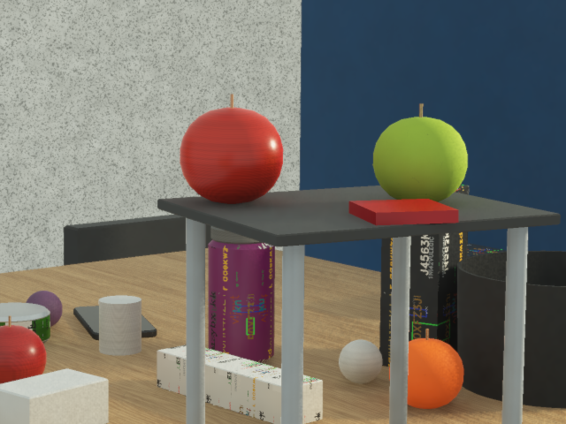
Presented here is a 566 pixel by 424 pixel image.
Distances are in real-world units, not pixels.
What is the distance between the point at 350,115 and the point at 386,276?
76.4cm

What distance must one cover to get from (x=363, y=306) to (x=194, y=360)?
72.4 centimetres

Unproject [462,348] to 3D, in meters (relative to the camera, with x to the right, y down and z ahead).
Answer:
(0.174, 0.133, 1.480)

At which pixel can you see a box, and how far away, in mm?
(239, 384), 1379 mm

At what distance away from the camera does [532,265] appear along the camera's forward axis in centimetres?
158.4

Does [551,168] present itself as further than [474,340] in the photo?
Yes

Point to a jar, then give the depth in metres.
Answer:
(240, 296), 1.543 metres

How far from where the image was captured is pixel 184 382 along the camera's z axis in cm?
144.0

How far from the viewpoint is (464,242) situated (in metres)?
1.569

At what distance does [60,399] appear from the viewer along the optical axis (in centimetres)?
130.0

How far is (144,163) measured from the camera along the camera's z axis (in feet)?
16.519

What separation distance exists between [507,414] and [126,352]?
1.923ft

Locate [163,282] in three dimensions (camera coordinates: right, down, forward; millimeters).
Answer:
(-158, 93, 2005)

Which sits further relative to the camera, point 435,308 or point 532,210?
point 435,308

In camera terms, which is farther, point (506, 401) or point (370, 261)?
point (370, 261)

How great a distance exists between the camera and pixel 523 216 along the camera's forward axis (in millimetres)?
1079

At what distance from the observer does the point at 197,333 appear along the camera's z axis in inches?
45.50

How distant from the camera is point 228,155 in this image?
3.579 ft

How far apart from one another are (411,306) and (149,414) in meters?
0.311
